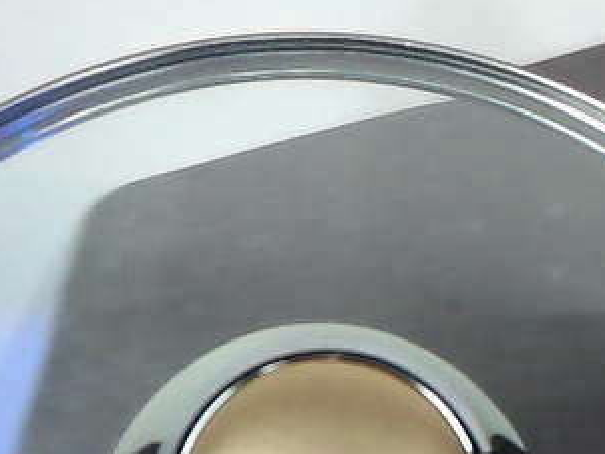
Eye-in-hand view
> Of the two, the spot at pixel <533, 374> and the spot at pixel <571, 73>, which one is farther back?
The spot at pixel <571, 73>.
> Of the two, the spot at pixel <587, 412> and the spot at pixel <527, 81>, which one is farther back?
The spot at pixel <587, 412>.
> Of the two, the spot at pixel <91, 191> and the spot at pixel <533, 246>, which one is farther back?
The spot at pixel <91, 191>.
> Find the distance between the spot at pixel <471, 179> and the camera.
Approximately 769 mm.
